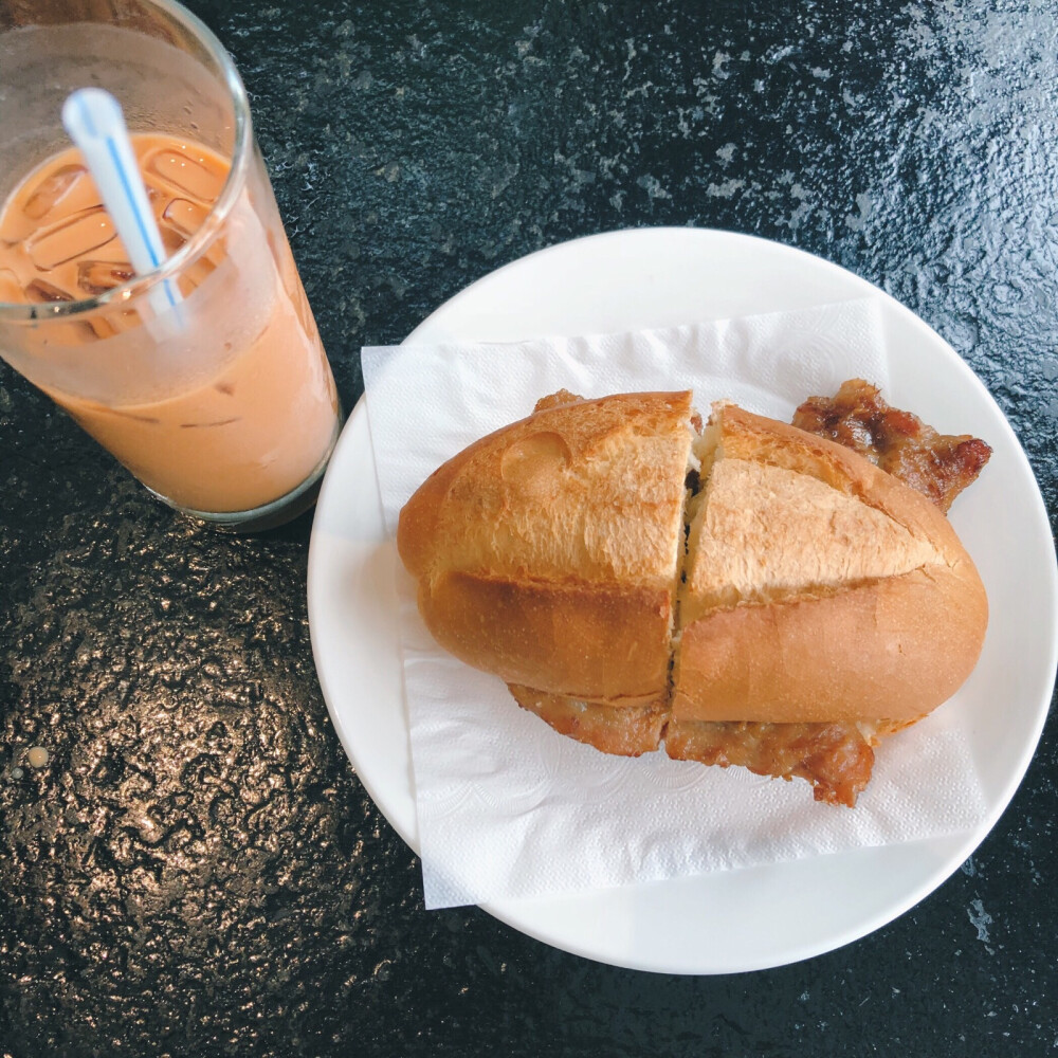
Prompt: The spot at (497, 151) farther than the ice cube near (71, 238) by (m)?
Response: Approx. 0.119 m.

Prompt: am i right that the blue and white straw near (117, 181) is further from camera than the sandwich cut in half near (697, 586)
Yes or no?
Response: No.

Prompt: Can you see whether the white paper napkin near (552, 778) or the spot at (425, 180) is farther from the camera?
Response: The spot at (425, 180).

Prompt: What's the distance to the spot at (558, 535) from the camera position (m)?
Response: Approx. 0.369 m.

Prompt: Using depth, how far is the blue and white straw near (117, 181) from the white paper napkin near (552, 778) (m)?
Response: Approx. 0.199 m.

Prompt: Let me know the depth of the spot at (746, 741). Use m.
Response: Approx. 0.391 m.

Prompt: Distance from the spot at (497, 151) to the sandwich cut in half near (697, 586) (m)?
Response: Approx. 0.188 m.

